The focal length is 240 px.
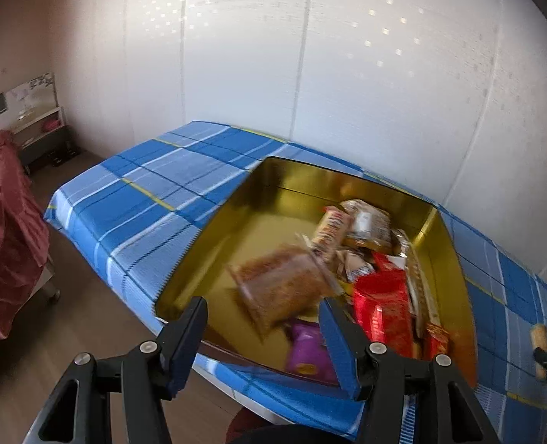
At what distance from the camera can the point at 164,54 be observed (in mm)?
568

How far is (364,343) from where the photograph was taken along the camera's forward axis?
7.5 cm

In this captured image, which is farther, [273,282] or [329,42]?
[329,42]

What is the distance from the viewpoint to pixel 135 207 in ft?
0.984

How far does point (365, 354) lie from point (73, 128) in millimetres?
2255

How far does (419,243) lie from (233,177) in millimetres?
313

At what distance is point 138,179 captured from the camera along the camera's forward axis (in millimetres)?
359

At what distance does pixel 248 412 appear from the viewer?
14.78 inches

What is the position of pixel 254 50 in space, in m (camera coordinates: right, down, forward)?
(-0.038, -0.412, 0.455)

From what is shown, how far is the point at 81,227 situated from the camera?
26.4 cm

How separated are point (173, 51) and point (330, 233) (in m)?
0.727

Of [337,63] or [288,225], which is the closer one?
[288,225]

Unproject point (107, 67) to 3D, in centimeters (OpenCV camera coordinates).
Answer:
(-76.5, -75.6, 73.3)

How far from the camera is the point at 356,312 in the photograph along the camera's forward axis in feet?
0.596

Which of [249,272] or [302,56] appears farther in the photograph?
[302,56]

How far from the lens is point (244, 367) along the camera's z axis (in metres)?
0.141

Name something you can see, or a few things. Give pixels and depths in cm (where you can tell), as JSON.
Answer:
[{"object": "open gold tin", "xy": [202, 235], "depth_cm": 20.8}, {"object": "blurred brown snack packet", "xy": [283, 289], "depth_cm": 19.0}, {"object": "blue checked cloth", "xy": [148, 185], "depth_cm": 34.6}, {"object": "white wall", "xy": [303, 65], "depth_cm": 43.0}, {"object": "low shelf", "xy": [41, 131]}]

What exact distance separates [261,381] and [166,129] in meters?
0.852
